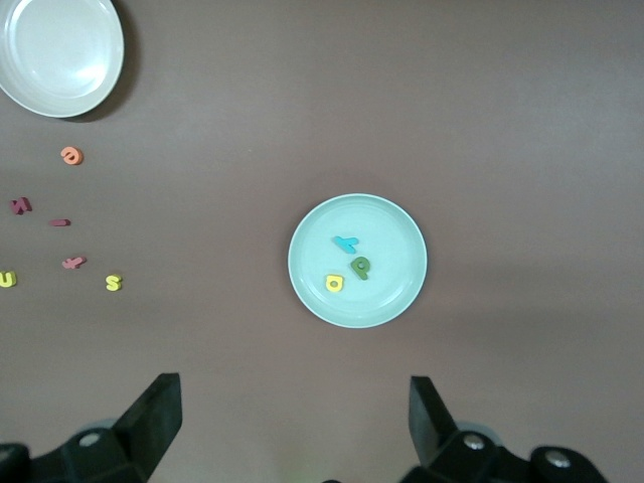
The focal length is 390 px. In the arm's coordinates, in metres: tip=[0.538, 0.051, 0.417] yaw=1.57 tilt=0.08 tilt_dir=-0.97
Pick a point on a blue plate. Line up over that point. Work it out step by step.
Blue plate: at (358, 251)
Going straight down, the gripper lands at: (332, 238)
Offset right in the picture ~ 0.039 m
Offset up in the picture ~ -0.019 m
Picture right, in the arm's axes = (cos(yaw), sin(yaw)) = (cos(1.57), sin(1.57)) = (0.001, 1.000)
Picture up, in the arm's axes = (-sin(yaw), cos(yaw)) = (-1.000, 0.001)
Move = offset right * picture right + offset up * picture up = 0.039 * (0.001, 1.000) + (-0.019) * (-1.000, 0.001) = (0.019, 0.039) m
New position = tip + move = (0.538, 0.051) + (0.019, 0.039) = (0.557, 0.090) m
Length of the move = sqrt(0.019**2 + 0.039**2) = 0.043 m
Lined up before moving (within 0.02 m)? 0.043 >= 0.02, so no
